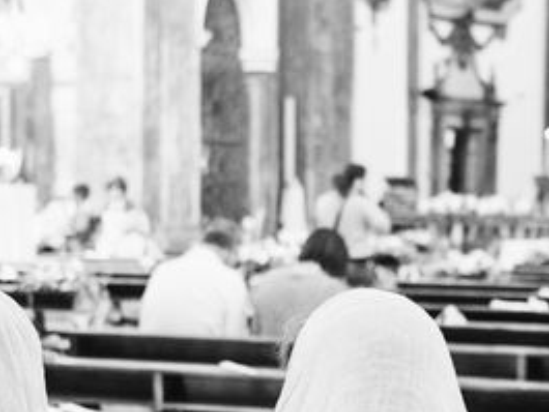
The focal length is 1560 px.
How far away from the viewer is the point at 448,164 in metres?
23.0

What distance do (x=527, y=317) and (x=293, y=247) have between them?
709cm

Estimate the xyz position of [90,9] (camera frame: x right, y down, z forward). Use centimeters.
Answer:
(-180, -192, 1544)

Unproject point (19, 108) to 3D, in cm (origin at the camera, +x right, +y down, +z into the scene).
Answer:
(-277, -105, 1709)

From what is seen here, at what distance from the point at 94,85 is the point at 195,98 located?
1019 mm

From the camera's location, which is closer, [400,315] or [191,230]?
[400,315]

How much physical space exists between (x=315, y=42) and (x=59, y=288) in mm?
9821

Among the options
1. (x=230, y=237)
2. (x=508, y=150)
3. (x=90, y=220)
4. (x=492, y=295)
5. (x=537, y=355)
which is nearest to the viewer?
(x=537, y=355)

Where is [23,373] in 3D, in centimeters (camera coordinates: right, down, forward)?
(-34, 23, 214)

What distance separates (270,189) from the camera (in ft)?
59.0

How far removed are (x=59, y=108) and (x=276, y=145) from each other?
104 inches

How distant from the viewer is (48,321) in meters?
8.72

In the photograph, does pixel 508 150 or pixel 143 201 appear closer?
pixel 143 201

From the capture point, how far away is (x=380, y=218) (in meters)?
12.3

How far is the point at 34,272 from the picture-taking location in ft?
34.8

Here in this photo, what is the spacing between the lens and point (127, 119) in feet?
50.0

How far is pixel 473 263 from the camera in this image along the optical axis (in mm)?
14933

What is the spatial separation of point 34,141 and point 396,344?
15513mm

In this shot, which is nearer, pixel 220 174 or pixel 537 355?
pixel 537 355

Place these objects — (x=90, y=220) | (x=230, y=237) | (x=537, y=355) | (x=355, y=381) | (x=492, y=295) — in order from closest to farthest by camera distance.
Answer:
(x=355, y=381) < (x=537, y=355) < (x=230, y=237) < (x=492, y=295) < (x=90, y=220)

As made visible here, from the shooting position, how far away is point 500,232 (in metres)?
19.4

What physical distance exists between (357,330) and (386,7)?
19.2 m

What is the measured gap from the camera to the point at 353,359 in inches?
71.3
